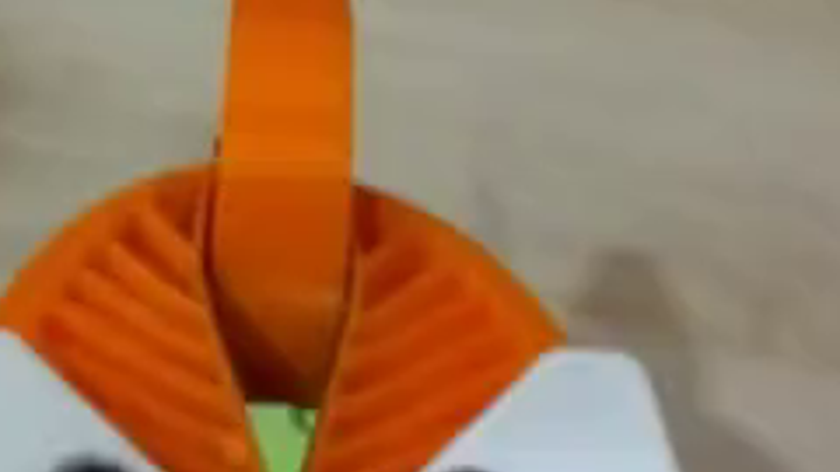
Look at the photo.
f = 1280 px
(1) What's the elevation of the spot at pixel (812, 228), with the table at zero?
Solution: 0.000m.
